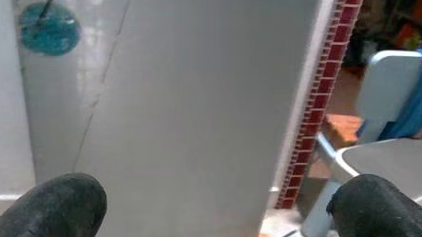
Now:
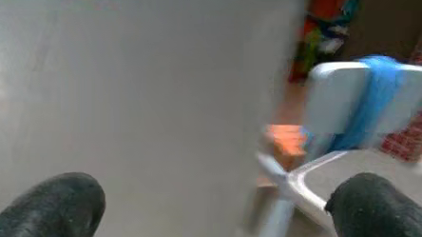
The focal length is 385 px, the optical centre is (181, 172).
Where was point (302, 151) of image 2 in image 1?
[355, 138]
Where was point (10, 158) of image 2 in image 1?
[94, 79]
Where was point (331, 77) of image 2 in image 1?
[381, 63]
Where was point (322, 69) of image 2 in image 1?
[376, 56]
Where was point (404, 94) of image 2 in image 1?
out of view
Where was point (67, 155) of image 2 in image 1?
[132, 83]
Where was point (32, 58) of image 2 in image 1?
[115, 9]
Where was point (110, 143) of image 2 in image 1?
[163, 79]
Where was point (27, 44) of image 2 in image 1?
out of view
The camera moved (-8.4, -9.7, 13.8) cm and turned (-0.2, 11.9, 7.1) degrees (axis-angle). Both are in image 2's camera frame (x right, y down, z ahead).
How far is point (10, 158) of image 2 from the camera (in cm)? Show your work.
Match in image 1: (94, 79)
Lens distortion: small
With the camera's turn undone = (94, 79) rotated by (0.2, -11.9, -7.1) degrees = (-8, 88)
Disparity in y = 88 - 158 = -70 px
Pixels from centre = 88 - 172 = -84 px
Depth = (focal length * move down - pixels from centre * move ahead) / disparity = (385 * (-9.7) - (-84) * 13.8) / (-70) = (-3734.5 - (-1159.2)) / (-70) = -2575.3 / (-70) = 36.8 cm
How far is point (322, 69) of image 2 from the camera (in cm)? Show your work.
Match in image 1: (376, 56)
Lens distortion: small
With the camera's turn undone = (376, 56) rotated by (0.2, -11.9, -7.1) degrees = (270, 46)
Disparity in x = 270 - 322 = -52 px
Pixels from centre = 270 - 181 = 89 px
Depth = (focal length * move right - pixels from centre * move ahead) / disparity = (385 * (-8.4) - 89 * 13.8) / (-52) = (-3234 - 1228.2) / (-52) = -4462.2 / (-52) = 85.8 cm
